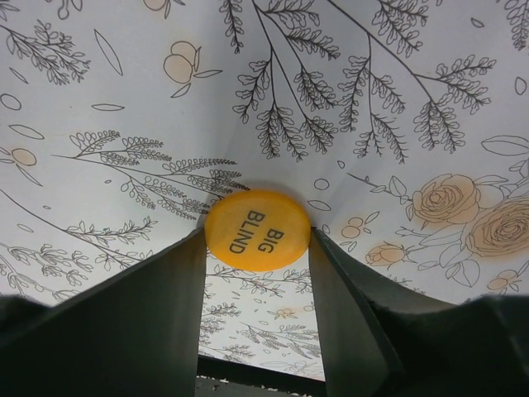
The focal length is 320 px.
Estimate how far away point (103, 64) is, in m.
0.103
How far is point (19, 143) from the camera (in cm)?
12.1
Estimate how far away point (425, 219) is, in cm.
14.6
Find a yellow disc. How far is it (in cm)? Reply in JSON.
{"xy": [258, 229], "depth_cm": 14.2}
